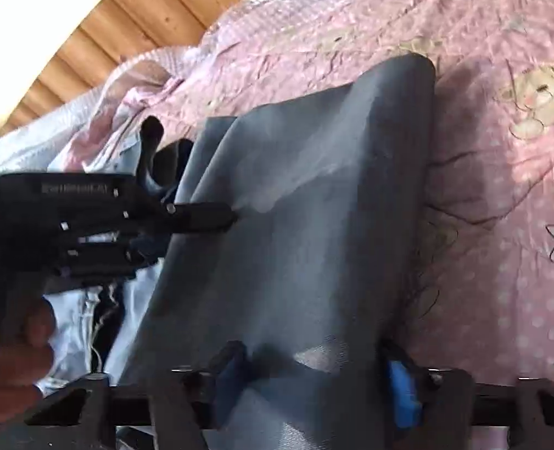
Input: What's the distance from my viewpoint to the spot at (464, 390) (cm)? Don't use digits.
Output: Eight centimetres.
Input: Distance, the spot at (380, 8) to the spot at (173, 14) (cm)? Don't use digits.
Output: Thirty-three centimetres.
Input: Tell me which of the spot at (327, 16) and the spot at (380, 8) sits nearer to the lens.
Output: The spot at (380, 8).
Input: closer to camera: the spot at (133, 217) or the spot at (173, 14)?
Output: The spot at (133, 217).
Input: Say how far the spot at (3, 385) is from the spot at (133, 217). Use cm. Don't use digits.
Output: Eleven centimetres.
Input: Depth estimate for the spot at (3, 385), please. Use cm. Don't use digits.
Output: Fifteen centimetres.
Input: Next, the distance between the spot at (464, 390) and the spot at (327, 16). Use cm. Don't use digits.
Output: Forty-seven centimetres.
